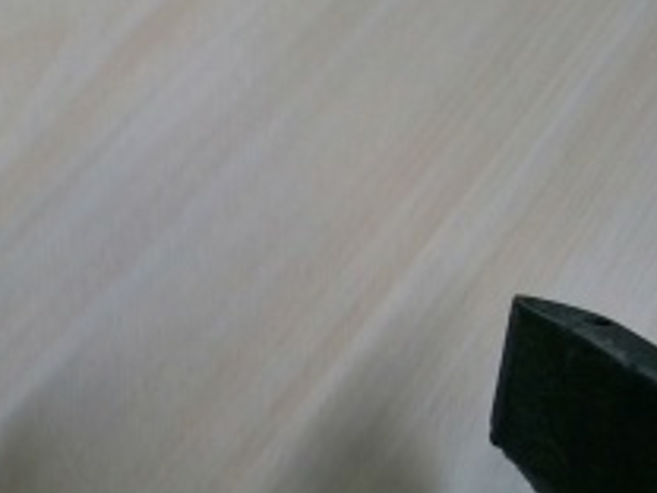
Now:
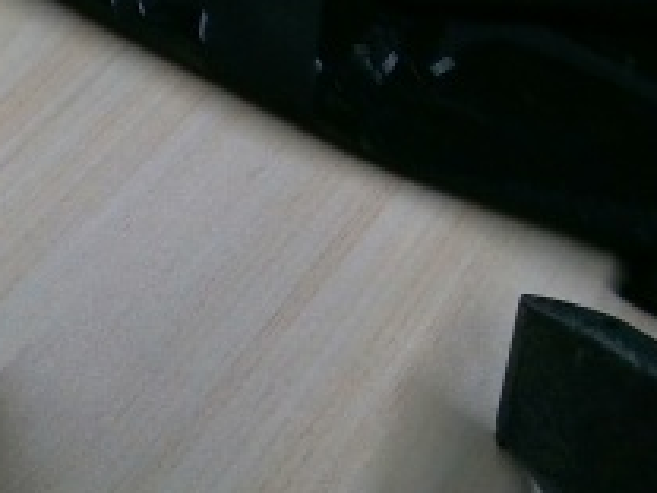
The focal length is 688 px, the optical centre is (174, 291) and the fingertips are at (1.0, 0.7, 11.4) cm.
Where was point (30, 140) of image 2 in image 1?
[55, 195]
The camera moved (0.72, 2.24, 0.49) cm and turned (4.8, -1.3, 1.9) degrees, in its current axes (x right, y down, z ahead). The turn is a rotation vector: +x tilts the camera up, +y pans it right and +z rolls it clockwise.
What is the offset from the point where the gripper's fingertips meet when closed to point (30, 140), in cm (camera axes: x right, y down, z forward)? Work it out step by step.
Match in image 1: (55, 195)
Lens distortion: small
Without the rotation = (55, 195) rotated by (-4.8, 1.3, -1.9) degrees = (70, 257)
Parallax in y = 257 - 140 = 117 px
Pixels from centre = 257 - 291 = -34 px
Depth = (focal length · move down - pixels from centre · move ahead) / parallax = (688 · 2.24 - (-34) · 0.49) / 117 = (1541.12 - (-16.66)) / 117 = 1557.78 / 117 = 13.3 cm
Right of the camera = (x - centre x) · depth / focal length = (30 - 174) · 13.3 / 688 = -2.8 cm
Down from the camera = (y - centre y) · depth / focal length = (140 - 291) · 13.3 / 688 = -2.9 cm
From the fingertips = (right, down, depth) - fingertips = (-2.8, -2.9, 13.3) - (1.0, 0.7, 11.4) = (-3.8, -3.6, 1.9) cm
Between the fingers? no
